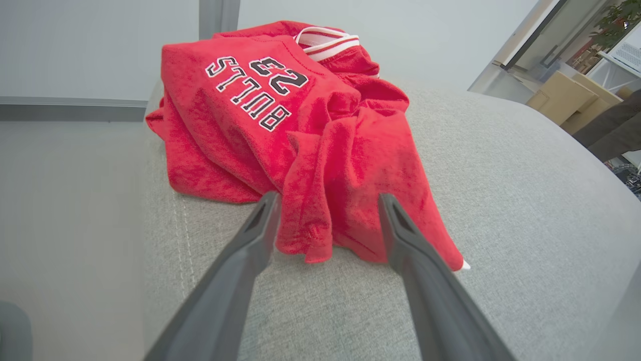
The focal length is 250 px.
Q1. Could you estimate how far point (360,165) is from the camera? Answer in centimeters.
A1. 12.7cm

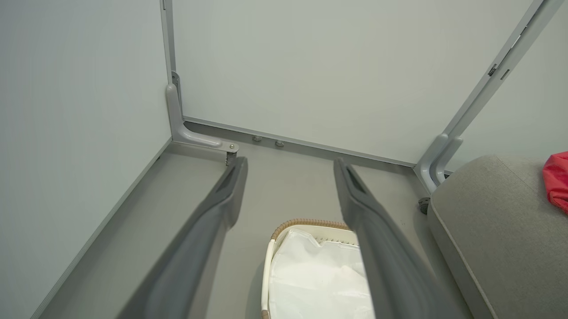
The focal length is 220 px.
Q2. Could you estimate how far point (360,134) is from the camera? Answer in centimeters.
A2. 79.4cm

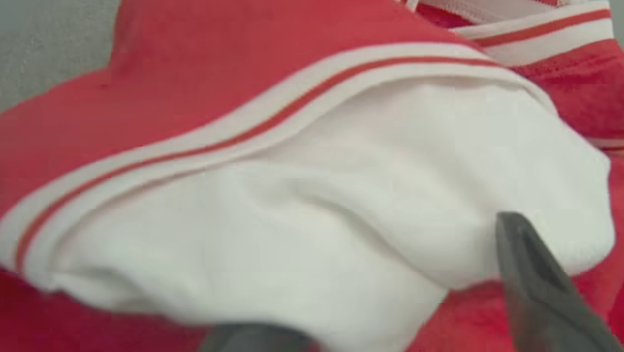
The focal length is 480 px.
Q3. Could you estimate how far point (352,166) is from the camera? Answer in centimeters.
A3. 10.1cm

